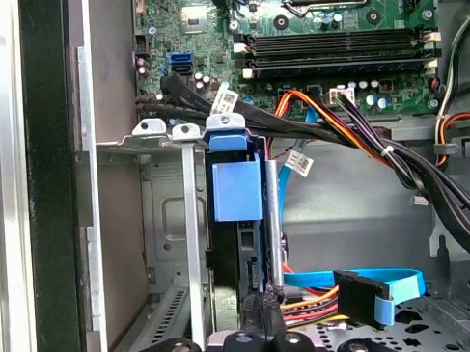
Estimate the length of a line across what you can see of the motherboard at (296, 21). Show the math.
Actual size ≈ 24.4 cm
Opposite edges: (134, 21), (435, 21)
Apparent size = 435 - 134 = 301 px
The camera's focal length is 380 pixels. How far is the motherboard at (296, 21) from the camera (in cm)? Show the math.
Distance from the camera = focal length · actual size / apparent size = 380 · 24.4 / 301 = 30.8 cm
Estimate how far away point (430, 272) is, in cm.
32.3
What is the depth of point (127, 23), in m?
0.297
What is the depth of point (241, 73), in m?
0.308
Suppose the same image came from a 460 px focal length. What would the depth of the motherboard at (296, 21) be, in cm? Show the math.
Distance from the camera = focal length · actual size / apparent size = 460 · 24.4 / 301 = 37.3 cm
